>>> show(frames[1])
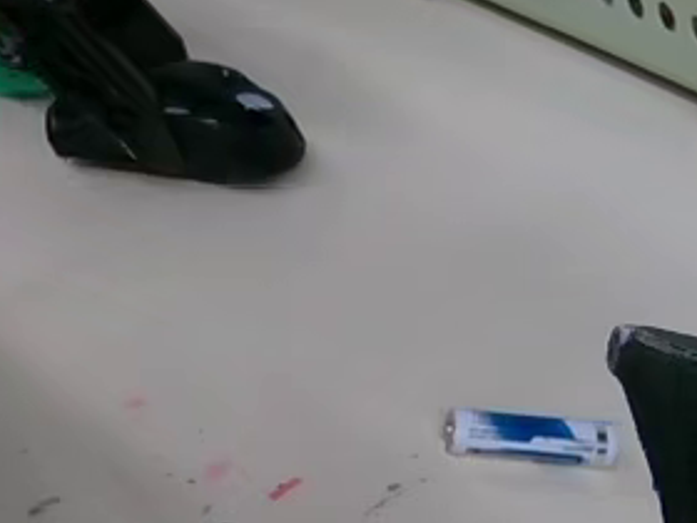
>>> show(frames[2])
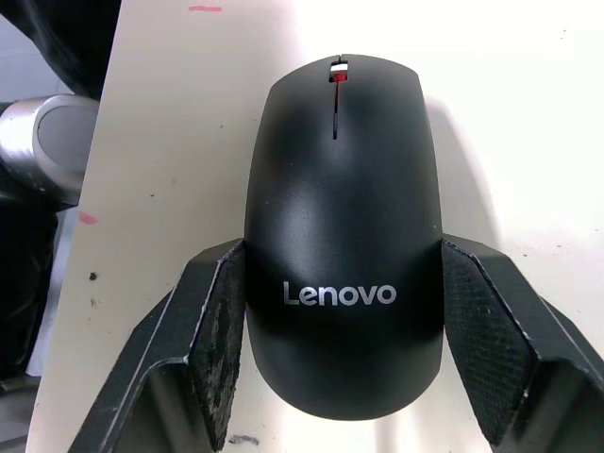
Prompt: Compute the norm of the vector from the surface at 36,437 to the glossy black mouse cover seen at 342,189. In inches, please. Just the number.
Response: 5.2

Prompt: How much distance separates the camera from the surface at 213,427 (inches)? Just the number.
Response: 2.5

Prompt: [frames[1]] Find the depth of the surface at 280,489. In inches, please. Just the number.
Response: 10.5

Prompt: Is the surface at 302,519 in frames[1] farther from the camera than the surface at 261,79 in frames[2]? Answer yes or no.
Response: Yes

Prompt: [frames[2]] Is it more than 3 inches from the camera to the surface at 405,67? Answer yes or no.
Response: Yes

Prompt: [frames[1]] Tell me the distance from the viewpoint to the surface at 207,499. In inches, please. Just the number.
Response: 10.2

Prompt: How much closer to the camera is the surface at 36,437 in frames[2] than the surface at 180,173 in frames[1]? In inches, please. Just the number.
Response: 10.5

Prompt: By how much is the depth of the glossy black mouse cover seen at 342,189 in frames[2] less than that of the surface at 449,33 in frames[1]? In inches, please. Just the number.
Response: 18.2

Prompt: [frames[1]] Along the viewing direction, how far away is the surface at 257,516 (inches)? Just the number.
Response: 10.1

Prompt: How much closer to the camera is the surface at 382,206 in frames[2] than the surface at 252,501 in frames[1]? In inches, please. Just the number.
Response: 6.8

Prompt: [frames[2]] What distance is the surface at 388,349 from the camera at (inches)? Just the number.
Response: 3.2

